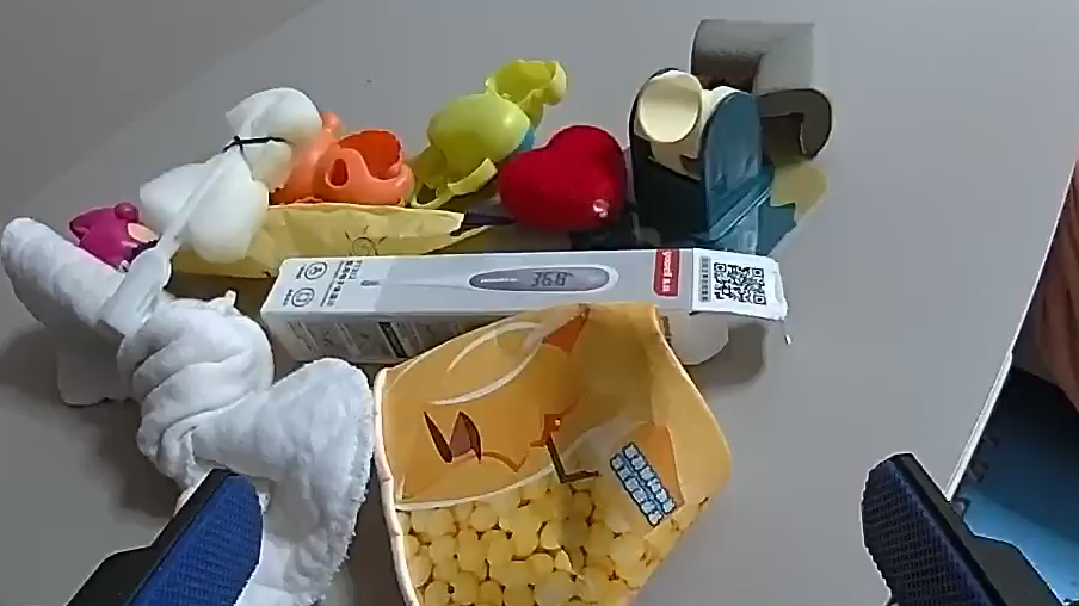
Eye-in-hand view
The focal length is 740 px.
Edge to edge, the red plush heart spans 47 millimeters.
The red plush heart appears at a camera distance of 257 millimeters.
Along the camera's viewing axis, the tall white-and-grey cardboard thermometer box is 223 millimeters out.
